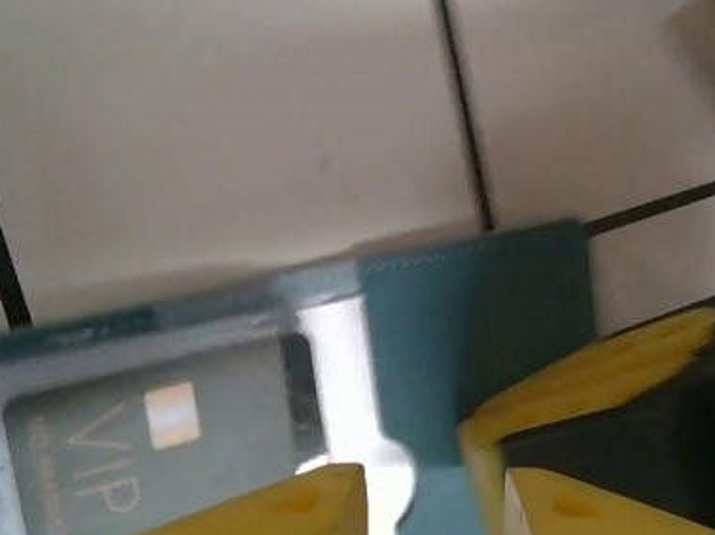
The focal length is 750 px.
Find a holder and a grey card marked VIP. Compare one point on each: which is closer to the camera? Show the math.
Holder: pixel (477, 301), depth ≈ 17.5 cm
Grey card marked VIP: pixel (146, 433), depth ≈ 13.9 cm
Compare the depths: 13.9 < 17.5
Closer to the camera: grey card marked VIP
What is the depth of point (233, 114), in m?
0.152
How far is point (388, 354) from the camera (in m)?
0.168
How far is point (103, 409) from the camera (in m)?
0.137
